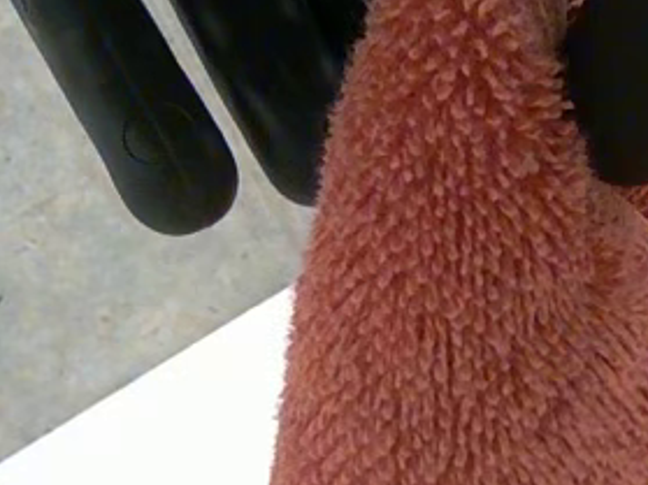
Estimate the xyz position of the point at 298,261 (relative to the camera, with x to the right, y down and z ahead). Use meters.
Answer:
(-0.018, 0.014, 0.715)

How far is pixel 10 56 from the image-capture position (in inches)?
25.04

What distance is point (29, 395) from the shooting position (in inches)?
26.32

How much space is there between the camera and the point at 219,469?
1.527 feet

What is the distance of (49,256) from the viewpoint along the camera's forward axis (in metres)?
0.66

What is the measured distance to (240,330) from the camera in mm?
668

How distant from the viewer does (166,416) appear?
1.900 feet

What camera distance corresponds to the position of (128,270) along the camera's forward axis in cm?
67.8

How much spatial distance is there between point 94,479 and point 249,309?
0.653 feet

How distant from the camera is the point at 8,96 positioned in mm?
639

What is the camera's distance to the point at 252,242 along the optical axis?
702mm

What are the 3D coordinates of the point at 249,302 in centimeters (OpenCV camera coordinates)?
(-5.5, 4.5, 70.6)

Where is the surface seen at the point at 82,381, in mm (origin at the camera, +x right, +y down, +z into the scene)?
(-171, 99, 678)
